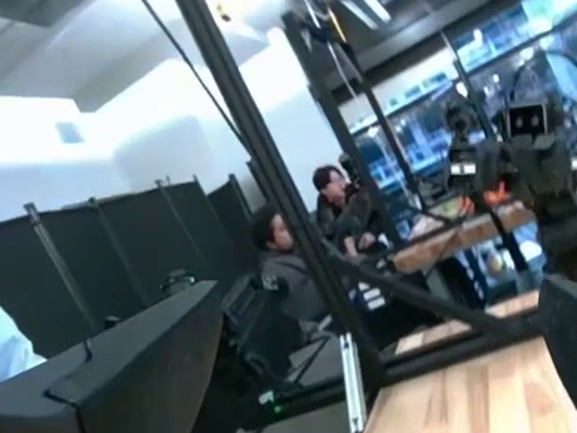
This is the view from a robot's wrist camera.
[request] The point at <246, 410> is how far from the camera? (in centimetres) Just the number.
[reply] 88.7
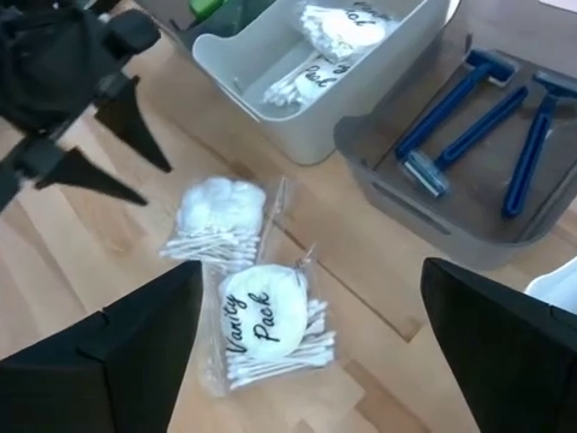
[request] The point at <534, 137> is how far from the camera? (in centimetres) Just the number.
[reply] 29.2
